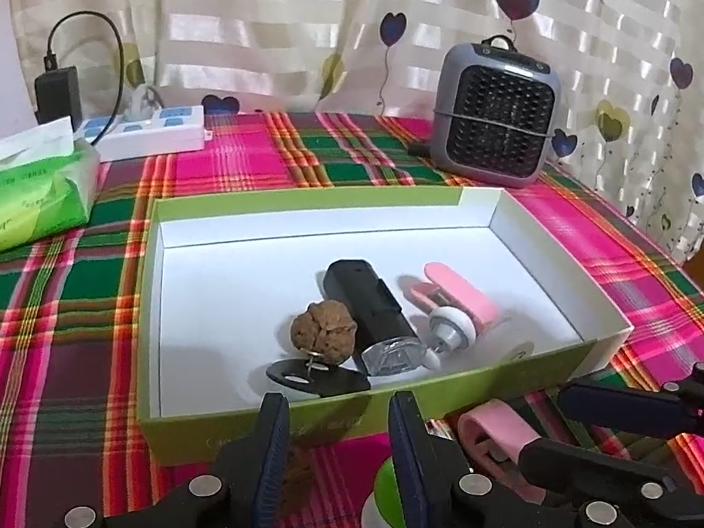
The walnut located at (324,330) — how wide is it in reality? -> 2.7 cm
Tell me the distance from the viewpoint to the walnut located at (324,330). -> 17.3 cm
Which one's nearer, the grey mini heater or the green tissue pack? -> the green tissue pack
